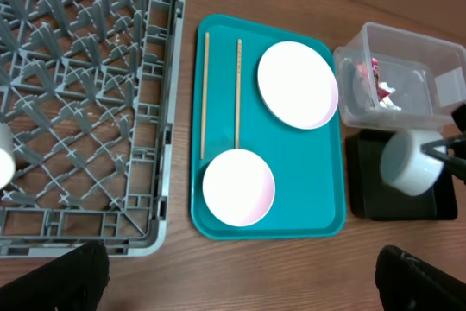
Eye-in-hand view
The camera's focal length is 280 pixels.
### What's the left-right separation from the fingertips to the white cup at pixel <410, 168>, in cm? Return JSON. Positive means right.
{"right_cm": 26.4}

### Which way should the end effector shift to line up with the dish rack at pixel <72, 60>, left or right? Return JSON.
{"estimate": "left"}

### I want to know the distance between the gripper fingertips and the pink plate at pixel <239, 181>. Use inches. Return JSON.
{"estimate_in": 14.6}

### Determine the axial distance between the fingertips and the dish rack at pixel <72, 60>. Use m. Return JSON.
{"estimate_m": 0.363}

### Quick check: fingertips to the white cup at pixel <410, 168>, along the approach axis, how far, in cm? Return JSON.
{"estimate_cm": 31.7}

